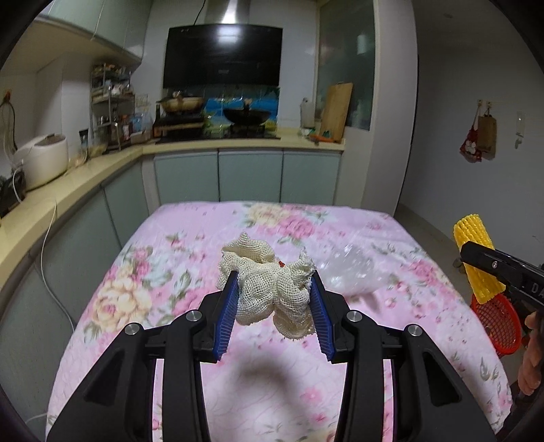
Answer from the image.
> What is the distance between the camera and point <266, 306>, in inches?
4.2 inches, roughly.
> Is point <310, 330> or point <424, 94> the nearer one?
Point <310, 330> is in front.
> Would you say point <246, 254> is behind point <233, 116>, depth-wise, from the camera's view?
no
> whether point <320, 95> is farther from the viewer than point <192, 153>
yes
